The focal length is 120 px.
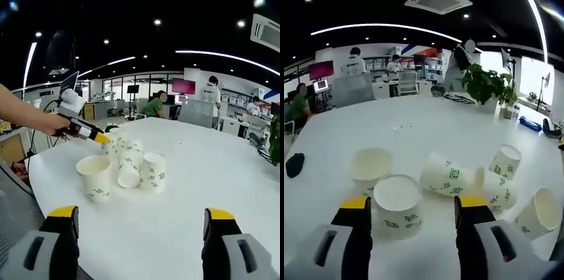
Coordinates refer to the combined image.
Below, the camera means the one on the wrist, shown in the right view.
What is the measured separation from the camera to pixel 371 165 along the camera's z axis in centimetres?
15.8

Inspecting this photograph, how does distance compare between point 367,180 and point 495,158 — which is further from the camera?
point 495,158

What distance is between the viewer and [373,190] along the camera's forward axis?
0.147 m

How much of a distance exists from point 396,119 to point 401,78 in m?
2.558

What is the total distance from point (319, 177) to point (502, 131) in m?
0.685

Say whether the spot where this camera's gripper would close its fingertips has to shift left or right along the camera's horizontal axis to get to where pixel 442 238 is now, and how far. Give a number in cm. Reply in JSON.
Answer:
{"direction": "right", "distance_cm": 4.7}

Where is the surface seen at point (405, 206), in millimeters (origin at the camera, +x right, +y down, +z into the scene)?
(-17, 66, 108)

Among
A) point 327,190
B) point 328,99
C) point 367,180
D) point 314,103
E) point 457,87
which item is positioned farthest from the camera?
point 328,99

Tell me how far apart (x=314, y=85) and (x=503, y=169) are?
3012 mm

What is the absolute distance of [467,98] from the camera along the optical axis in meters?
1.011

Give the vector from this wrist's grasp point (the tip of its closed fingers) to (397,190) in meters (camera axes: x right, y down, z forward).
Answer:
(-0.013, 0.006, 0.001)

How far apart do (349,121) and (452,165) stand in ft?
1.737

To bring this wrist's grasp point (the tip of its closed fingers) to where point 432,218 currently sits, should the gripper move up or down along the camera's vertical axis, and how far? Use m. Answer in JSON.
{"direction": "down", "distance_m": 0.077}

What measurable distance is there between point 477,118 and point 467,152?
1.076ft

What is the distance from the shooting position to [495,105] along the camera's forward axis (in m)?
0.718

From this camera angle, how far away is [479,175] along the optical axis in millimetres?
177

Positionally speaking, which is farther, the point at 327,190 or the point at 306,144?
the point at 306,144

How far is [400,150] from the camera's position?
330 millimetres

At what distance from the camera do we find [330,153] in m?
0.295

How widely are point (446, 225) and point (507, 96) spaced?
77.0cm

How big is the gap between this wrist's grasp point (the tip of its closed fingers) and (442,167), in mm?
81

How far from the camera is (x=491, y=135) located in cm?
43.8

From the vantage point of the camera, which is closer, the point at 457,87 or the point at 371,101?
the point at 371,101

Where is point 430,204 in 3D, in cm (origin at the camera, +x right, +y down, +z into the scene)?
(1.3, 11.3, 19.5)

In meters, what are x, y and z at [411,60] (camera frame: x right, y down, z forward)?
(-0.491, -3.614, 4.804)

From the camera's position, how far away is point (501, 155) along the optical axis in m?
0.197

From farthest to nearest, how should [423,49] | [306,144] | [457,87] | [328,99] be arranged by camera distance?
1. [423,49]
2. [328,99]
3. [457,87]
4. [306,144]
